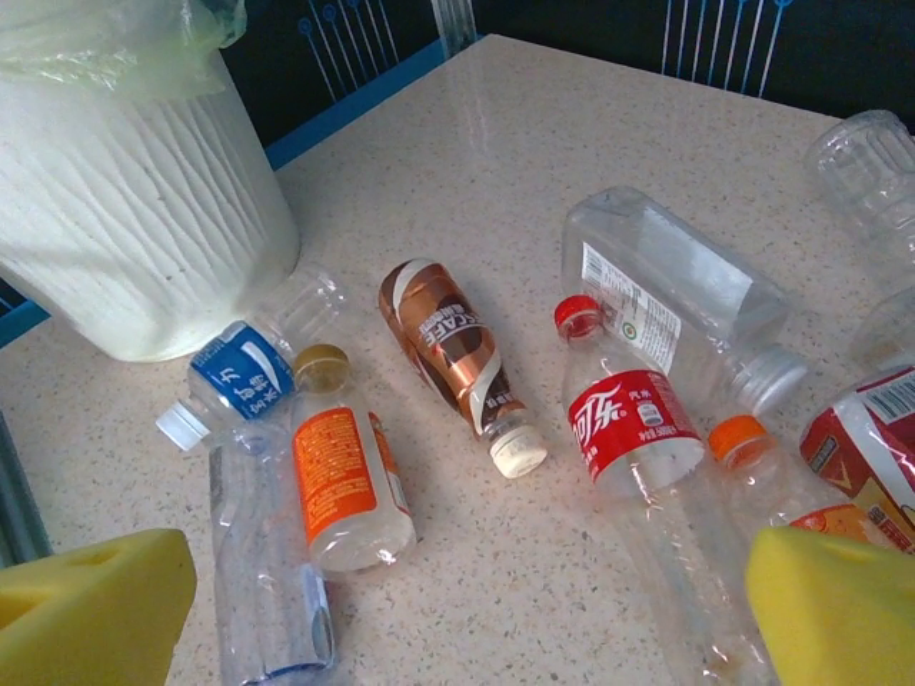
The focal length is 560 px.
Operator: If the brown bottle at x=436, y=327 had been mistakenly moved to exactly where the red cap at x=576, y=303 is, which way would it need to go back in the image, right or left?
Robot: left
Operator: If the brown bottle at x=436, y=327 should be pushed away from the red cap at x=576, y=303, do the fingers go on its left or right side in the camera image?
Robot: right
